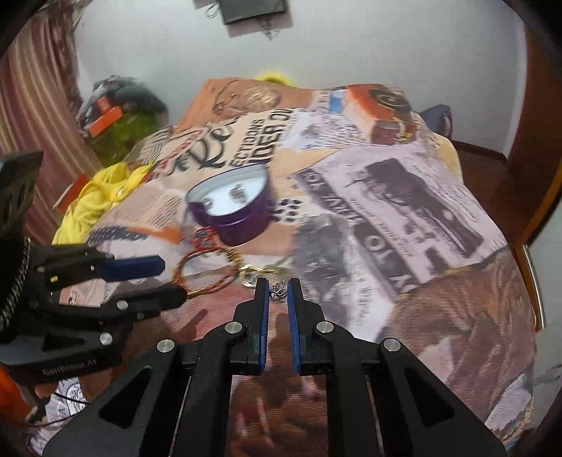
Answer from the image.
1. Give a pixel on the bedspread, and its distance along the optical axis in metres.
(404,218), 0.180 m
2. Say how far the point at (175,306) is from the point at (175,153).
0.348 m
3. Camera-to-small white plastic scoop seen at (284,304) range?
I can't tell, because I don't see any small white plastic scoop.
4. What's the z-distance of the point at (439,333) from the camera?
0.105 m
